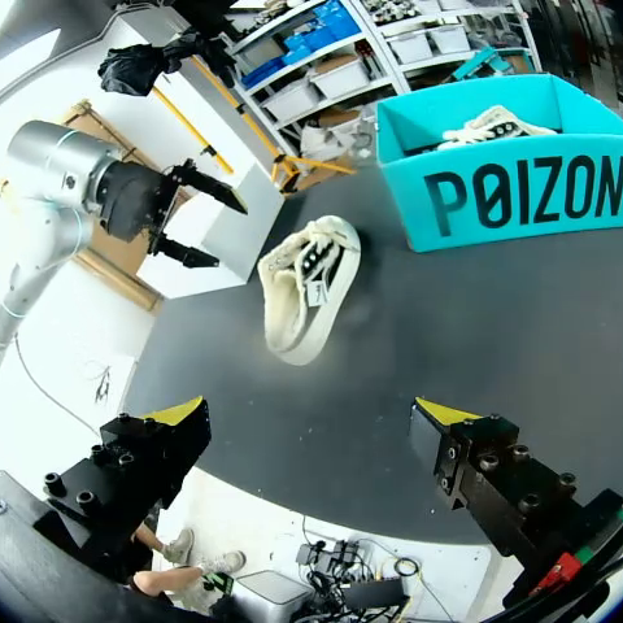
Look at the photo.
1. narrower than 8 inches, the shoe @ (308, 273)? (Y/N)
Y
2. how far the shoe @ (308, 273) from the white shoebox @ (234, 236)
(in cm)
roughly 26.6 centimetres
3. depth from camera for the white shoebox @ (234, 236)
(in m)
roughly 0.561 metres
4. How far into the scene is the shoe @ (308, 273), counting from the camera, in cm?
roughly 37.8 centimetres
